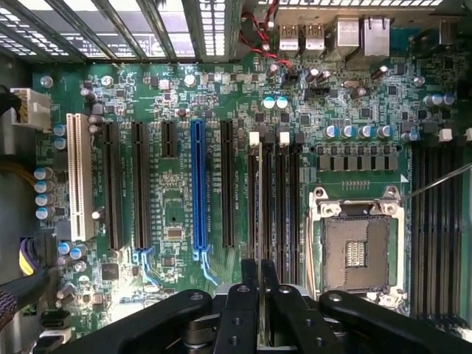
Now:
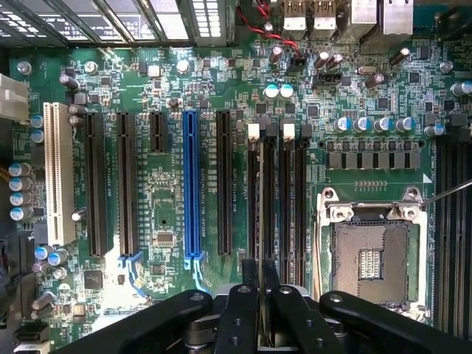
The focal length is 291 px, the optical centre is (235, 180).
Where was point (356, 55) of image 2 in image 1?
[342, 71]
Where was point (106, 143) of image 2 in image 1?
[121, 149]
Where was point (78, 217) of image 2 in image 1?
[98, 215]
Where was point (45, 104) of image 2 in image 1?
[68, 115]
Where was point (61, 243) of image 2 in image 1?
[83, 239]
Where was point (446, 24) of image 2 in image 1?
[419, 45]
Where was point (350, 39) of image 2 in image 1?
[337, 57]
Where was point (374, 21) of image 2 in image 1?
[357, 44]
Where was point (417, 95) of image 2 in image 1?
[395, 106]
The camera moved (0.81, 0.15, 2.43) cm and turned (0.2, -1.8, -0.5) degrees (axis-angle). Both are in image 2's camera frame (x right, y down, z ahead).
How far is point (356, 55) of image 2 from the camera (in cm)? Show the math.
Match in image 1: (342, 71)
Lens distortion: small
Corrected for the turn = (342, 71) rotated by (-0.2, 1.8, 0.5) degrees = (353, 72)
Parallax in y = 72 − 55 = 17 px
Pixels from centre = 72 − 180 = -108 px
Depth = (focal length × move down − pixels from centre × move ahead) ÷ parallax = (291 × 0.15 − (-108) × 2.43) ÷ 17 = (43.65 − (-262.44)) ÷ 17 = 306.09 ÷ 17 = 18.0 cm
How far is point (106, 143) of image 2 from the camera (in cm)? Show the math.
Match in image 1: (121, 149)
Lens distortion: small
Corrected for the turn = (121, 149) rotated by (-0.2, 1.8, 0.5) degrees = (132, 149)
Parallax in x = 132 − 106 = 26 px
Pixels from centre = 132 − 235 = -103 px
Depth = (focal length × move right − pixels from centre × move ahead) ÷ parallax = (291 × 0.81 − (-103) × 2.43) ÷ 26 = (235.71 − (-250.29)) ÷ 26 = 486 ÷ 26 = 18.7 cm
